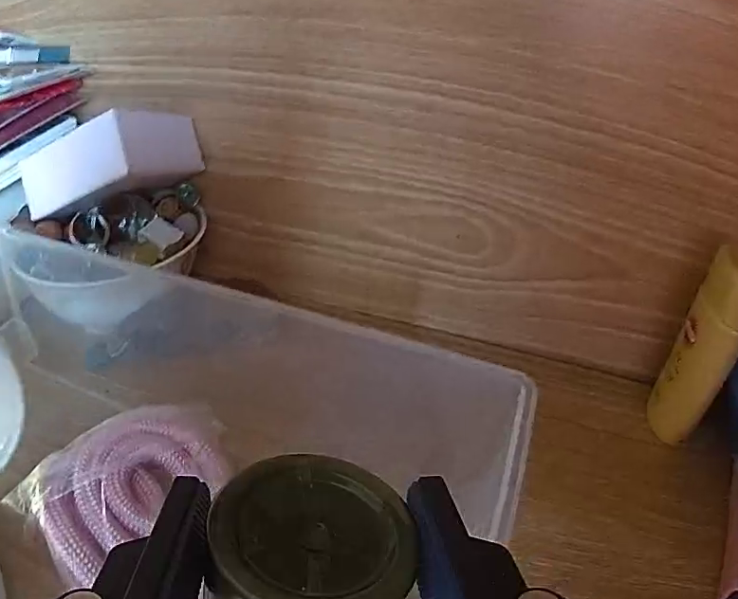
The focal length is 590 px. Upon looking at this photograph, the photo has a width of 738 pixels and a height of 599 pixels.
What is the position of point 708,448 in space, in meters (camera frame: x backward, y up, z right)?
(-0.274, -0.076, 0.188)

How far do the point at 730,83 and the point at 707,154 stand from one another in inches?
1.50

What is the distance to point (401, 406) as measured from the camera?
212mm

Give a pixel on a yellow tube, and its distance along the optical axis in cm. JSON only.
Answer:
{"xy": [703, 347], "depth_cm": 24.4}

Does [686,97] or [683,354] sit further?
[683,354]

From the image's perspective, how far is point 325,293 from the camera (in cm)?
34.1

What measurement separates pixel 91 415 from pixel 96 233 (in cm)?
9.1

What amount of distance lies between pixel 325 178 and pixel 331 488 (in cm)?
22.9

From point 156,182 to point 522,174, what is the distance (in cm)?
18.6

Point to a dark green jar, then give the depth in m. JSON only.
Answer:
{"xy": [304, 574], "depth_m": 0.087}

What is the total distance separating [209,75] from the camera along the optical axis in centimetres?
29.2

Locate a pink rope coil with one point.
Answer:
[124,470]

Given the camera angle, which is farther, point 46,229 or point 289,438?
point 46,229

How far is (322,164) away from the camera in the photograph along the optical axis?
11.95 inches

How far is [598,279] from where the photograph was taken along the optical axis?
297 millimetres

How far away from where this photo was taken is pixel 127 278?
0.227 metres

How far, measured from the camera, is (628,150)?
25.9 centimetres

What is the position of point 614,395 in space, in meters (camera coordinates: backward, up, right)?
(-0.303, -0.051, 0.138)

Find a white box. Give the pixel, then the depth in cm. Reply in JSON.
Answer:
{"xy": [115, 157], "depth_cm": 24.6}

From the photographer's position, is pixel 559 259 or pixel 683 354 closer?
pixel 683 354

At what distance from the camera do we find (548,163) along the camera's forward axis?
0.274m
